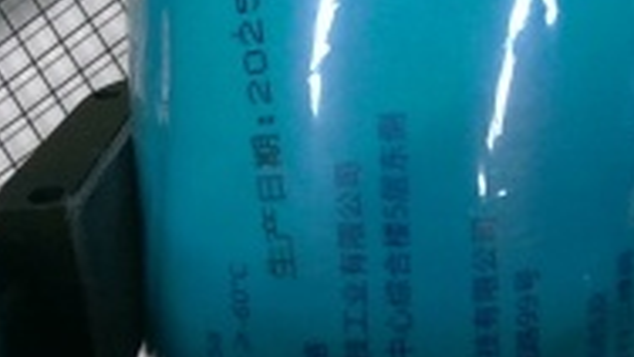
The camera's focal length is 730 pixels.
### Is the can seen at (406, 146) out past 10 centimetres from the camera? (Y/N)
N

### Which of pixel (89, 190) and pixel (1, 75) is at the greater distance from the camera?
pixel (1, 75)

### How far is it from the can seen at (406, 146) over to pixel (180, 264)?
2.6 centimetres

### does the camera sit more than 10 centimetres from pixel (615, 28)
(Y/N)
N

